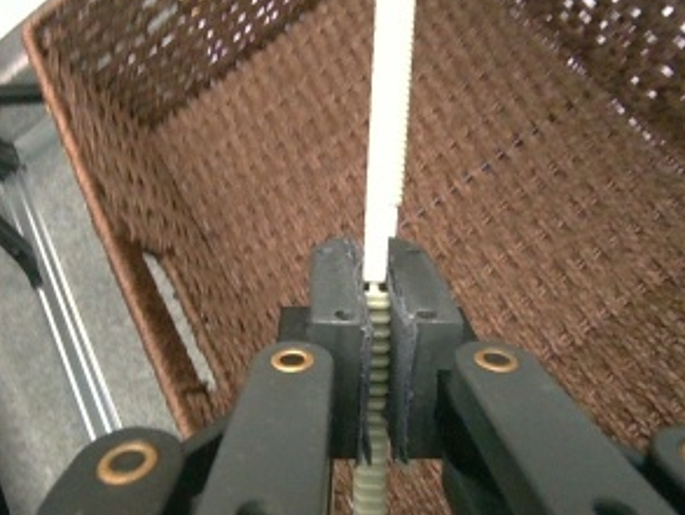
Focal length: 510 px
[INFO] camera depth of the bar at <391, 111> (inches): 3.5
[INFO] the spot at pixel <176, 80> depth estimate (inches): 14.1
[INFO] closer to camera (the basket floor at <543, 204> vs the metal rail at <61, 310>): basket floor
[INFO] farther from camera (the spot at pixel <557, 270> vs the spot at pixel <417, 345>): spot at pixel <557, 270>
